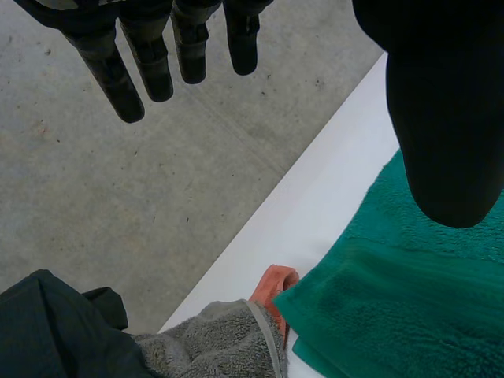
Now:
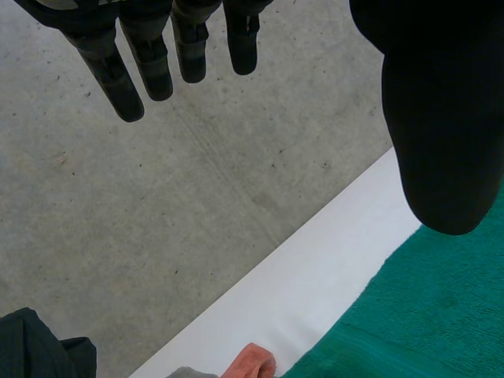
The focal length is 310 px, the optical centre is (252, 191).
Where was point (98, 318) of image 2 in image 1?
[122, 276]
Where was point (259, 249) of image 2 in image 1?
[265, 182]
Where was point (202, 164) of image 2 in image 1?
[189, 106]
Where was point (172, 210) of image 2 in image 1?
[168, 159]
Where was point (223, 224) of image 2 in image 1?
[223, 164]
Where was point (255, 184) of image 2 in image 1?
[248, 116]
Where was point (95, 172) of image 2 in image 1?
[80, 135]
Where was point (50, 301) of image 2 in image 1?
[72, 269]
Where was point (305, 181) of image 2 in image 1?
[300, 103]
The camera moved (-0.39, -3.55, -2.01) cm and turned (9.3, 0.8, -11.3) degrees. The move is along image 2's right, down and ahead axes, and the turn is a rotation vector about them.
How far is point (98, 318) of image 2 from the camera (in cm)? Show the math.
In image 1: (122, 276)
Lens distortion: small
With the camera's turn undone = (122, 276) rotated by (-9.3, -0.8, 11.3) degrees = (90, 303)
Disparity in y = 303 - 318 = -15 px
Pixels from centre = 303 - 191 = 112 px
Depth = (focal length × move down - pixels from centre × move ahead) / disparity = (310 × (-3.55) - 112 × (-2.01)) / (-15) = (-1100.5 - (-225.12)) / (-15) = -875.38 / (-15) = 58.4 cm
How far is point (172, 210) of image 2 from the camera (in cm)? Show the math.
In image 1: (168, 159)
Lens distortion: small
With the camera's turn undone = (168, 159) rotated by (-9.3, -0.8, 11.3) degrees = (167, 193)
Disparity in y = 193 - 210 = -17 px
Pixels from centre = 193 - 191 = 2 px
Depth = (focal length × move down - pixels from centre × move ahead) / disparity = (310 × (-3.55) - 2 × (-2.01)) / (-17) = (-1100.5 - (-4.02)) / (-17) = -1096.48 / (-17) = 64.5 cm
